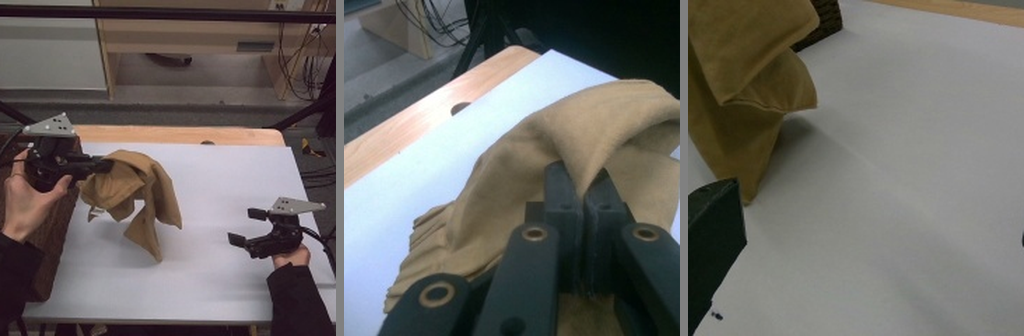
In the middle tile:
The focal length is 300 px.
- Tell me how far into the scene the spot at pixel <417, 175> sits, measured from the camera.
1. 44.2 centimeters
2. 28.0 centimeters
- 1
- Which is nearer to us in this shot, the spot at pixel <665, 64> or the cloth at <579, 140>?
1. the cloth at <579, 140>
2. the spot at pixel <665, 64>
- 1
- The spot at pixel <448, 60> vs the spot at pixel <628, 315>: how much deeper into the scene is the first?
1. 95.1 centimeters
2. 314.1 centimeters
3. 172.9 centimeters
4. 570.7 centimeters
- 3
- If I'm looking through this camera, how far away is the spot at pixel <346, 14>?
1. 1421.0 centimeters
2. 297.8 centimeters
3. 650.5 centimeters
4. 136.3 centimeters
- 4
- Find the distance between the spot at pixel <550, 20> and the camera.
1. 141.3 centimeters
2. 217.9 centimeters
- 1
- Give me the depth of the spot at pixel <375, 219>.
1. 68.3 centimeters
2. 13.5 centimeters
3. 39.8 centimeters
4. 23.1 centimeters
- 3
